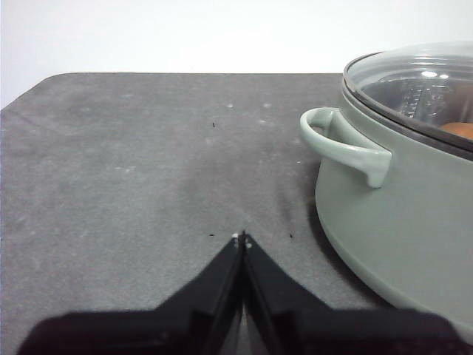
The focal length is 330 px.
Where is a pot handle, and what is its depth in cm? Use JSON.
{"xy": [370, 158], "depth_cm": 19.3}
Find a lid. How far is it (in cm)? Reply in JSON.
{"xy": [419, 85], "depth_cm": 31.8}
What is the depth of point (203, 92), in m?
0.62
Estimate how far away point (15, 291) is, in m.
0.25
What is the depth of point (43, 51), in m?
0.68
